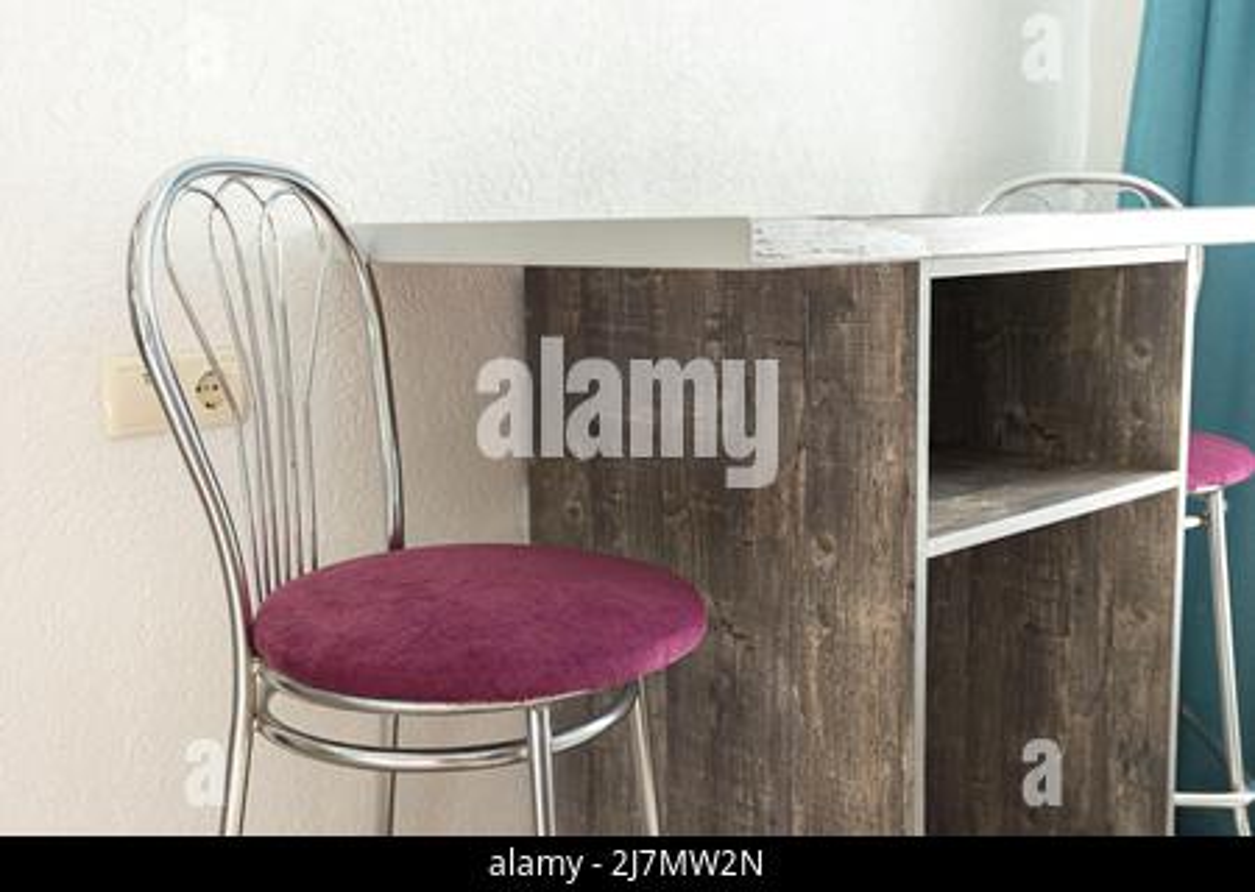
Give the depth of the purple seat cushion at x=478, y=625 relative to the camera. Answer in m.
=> 1.82 m
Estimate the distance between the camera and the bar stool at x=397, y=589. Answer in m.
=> 1.91 m
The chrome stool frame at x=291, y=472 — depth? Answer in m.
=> 2.15 m
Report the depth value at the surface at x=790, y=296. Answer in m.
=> 2.04 m
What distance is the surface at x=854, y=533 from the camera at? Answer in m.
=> 2.02 m
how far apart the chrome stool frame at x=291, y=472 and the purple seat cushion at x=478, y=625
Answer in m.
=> 0.40 m
